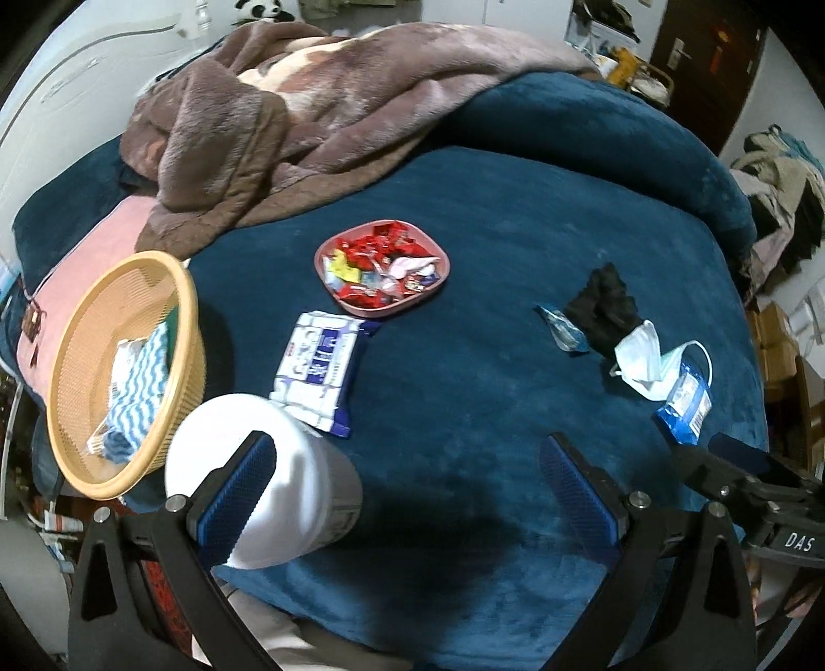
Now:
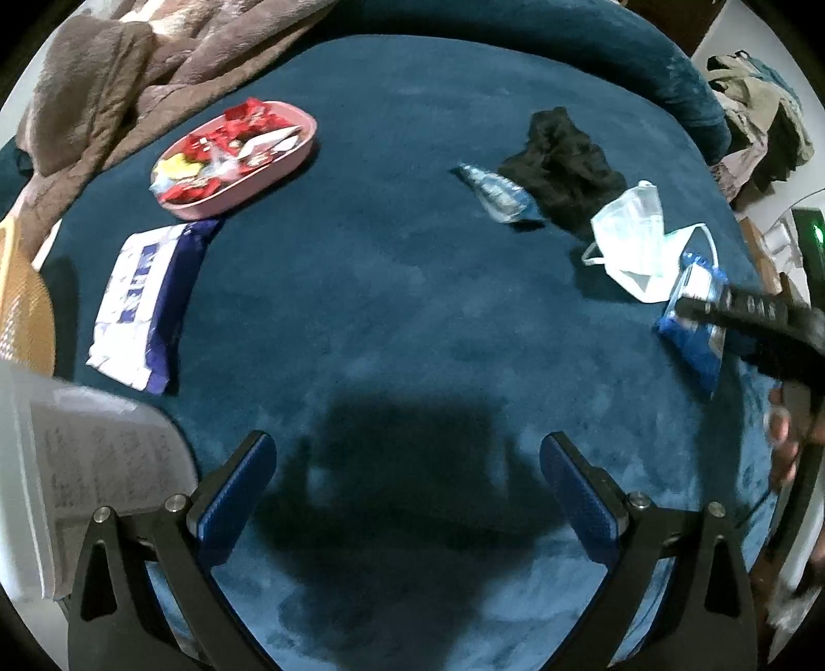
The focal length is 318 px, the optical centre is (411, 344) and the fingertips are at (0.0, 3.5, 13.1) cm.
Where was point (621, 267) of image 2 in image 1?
[633, 377]
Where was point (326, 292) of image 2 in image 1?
[459, 389]
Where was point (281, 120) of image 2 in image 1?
[421, 249]
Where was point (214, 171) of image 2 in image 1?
[376, 283]
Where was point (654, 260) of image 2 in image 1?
[655, 372]
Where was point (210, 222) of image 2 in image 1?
[374, 323]
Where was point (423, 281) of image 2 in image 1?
[515, 388]
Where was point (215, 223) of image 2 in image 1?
[378, 324]
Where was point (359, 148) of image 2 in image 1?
[471, 280]
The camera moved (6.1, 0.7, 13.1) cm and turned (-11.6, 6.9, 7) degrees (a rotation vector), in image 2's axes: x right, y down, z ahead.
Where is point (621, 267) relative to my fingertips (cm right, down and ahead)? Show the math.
Match in image 1: (633, 377)
Lens distortion: too large to triangulate
Estimated depth ~ 16.0 cm
Right of the camera ~ 12.9 cm
Down from the camera ~ -4.7 cm
Offset = (right, down, depth) - fingertips = (12.9, -4.7, 16.0) - (0.0, 3.5, 13.1) = (12.9, -8.2, 2.9) cm
Would the fingertips close on that exact spot? no
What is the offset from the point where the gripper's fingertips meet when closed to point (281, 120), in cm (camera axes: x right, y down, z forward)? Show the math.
Match in image 1: (421, 249)
Lens distortion: too large to triangulate
Estimated depth ~ 20.5 cm
Right of the camera ~ -11.1 cm
Down from the camera ~ -19.2 cm
Offset = (right, down, depth) - fingertips = (-11.1, -19.2, 20.5) - (0.0, 3.5, 13.1) = (-11.1, -22.7, 7.4) cm
Would the fingertips close on that exact spot? no
